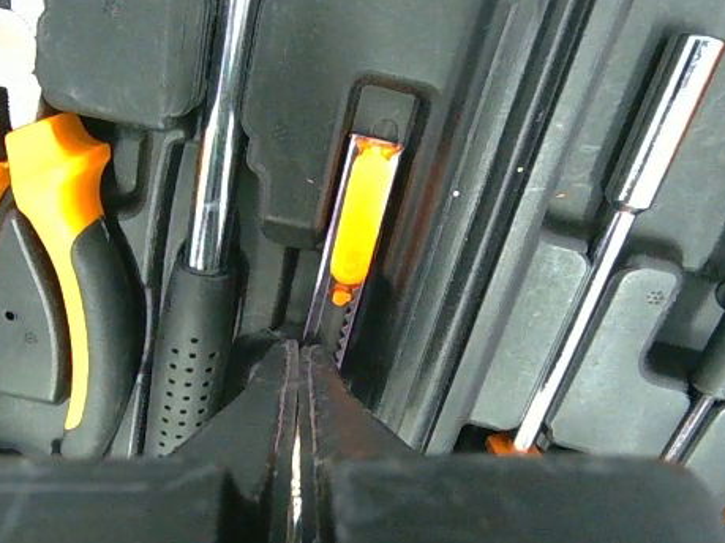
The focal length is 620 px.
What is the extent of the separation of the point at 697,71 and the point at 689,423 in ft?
0.263

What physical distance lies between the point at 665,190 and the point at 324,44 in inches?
3.07

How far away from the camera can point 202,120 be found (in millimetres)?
129

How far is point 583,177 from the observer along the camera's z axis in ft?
0.432

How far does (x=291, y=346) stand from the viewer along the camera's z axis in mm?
143

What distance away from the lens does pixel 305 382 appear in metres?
0.115

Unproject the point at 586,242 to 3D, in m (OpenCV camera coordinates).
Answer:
(0.047, -0.006, 0.135)

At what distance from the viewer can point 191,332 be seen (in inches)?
5.74

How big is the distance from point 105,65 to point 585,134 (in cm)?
9.5

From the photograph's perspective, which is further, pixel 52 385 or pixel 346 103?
pixel 52 385

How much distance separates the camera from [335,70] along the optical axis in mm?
118

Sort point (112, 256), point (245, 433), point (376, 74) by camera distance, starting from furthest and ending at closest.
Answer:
1. point (112, 256)
2. point (376, 74)
3. point (245, 433)

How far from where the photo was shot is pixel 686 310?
0.148 m

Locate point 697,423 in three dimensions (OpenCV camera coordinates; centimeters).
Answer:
(7.8, 3.6, 15.1)

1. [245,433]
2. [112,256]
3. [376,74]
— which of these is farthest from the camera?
[112,256]

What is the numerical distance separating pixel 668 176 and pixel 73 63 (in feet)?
0.405

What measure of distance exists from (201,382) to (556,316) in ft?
0.282

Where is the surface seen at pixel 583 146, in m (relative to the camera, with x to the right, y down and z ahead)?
(0.044, -0.025, 0.127)

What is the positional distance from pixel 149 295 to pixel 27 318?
31mm

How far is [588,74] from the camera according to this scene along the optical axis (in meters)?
0.113

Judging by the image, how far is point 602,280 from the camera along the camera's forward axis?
137mm

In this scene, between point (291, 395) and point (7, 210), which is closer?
point (291, 395)

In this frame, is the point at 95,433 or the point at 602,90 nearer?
the point at 602,90
